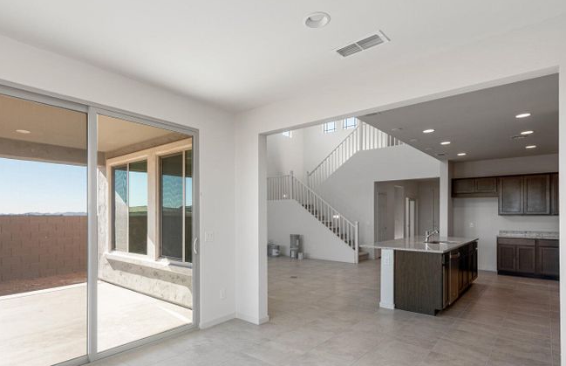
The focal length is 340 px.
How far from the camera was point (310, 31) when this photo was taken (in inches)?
112

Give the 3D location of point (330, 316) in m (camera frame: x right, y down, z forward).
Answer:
(0.65, 1.91, 4.75)

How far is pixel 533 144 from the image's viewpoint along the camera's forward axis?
7233 mm

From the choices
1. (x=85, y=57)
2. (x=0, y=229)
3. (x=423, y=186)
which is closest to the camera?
(x=0, y=229)

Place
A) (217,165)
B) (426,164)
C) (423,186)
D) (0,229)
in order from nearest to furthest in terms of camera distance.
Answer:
(0,229) → (217,165) → (426,164) → (423,186)

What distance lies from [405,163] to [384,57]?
717 cm

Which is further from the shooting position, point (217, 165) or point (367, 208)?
point (367, 208)

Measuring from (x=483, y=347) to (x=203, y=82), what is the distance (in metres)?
4.26

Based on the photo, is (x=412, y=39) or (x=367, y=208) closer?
(x=412, y=39)

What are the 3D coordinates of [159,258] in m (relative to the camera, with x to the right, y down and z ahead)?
(-1.54, 0.93, 3.97)

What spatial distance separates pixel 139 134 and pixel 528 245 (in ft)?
28.0

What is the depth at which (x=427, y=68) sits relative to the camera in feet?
11.1

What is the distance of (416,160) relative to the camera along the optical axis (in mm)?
9839

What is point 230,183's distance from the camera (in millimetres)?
4733

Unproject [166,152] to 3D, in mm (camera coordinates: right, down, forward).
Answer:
(-1477, -374, 4124)

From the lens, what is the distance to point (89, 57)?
10.0 feet

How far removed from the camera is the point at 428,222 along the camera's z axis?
12496 millimetres

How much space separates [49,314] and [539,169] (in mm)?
9969

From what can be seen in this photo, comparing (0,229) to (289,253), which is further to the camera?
(289,253)

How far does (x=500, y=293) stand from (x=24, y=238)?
7.40m

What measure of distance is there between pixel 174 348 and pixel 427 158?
331 inches

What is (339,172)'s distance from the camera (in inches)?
455

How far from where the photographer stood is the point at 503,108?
15.9 ft
